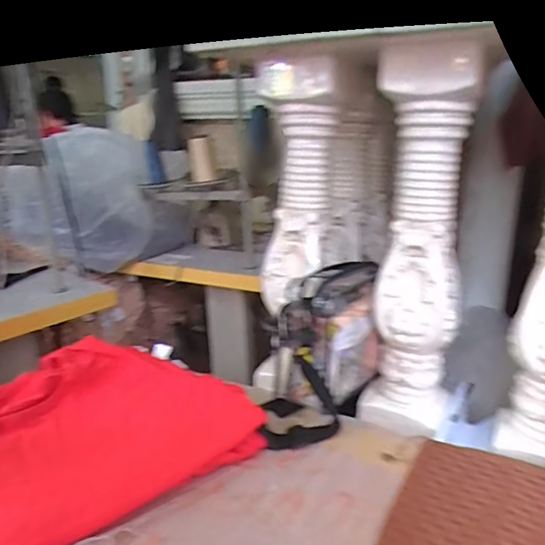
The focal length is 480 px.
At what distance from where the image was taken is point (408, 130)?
0.666 metres

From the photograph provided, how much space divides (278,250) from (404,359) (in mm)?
270

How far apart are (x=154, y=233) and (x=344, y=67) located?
2.215ft

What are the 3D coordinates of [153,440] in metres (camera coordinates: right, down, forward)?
(-0.149, 0.211, 0.607)

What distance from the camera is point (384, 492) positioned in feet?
1.851

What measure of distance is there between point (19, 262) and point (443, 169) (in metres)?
0.990

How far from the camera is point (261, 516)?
53.9 centimetres

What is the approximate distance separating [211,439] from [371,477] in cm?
20.5

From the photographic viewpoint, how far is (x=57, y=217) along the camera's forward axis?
41.82 inches

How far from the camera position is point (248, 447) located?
2.083ft

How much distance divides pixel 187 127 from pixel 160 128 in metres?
0.271

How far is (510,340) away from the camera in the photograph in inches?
27.15

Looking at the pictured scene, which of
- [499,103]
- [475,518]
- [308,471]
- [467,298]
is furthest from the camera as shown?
[467,298]

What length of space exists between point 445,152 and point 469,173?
23.32 inches

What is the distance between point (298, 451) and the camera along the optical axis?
2.122ft

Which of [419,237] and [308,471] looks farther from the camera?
[419,237]

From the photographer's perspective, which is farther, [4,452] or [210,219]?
[210,219]

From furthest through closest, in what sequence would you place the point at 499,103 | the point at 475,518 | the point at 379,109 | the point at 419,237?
the point at 499,103 → the point at 379,109 → the point at 419,237 → the point at 475,518

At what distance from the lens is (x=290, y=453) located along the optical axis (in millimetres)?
642

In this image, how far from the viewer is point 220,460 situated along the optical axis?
24.17 inches

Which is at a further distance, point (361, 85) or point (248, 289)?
point (248, 289)

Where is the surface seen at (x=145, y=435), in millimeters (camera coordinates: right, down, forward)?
(-163, 208, 620)

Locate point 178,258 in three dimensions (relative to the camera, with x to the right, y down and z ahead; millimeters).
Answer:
(-252, -38, 1290)
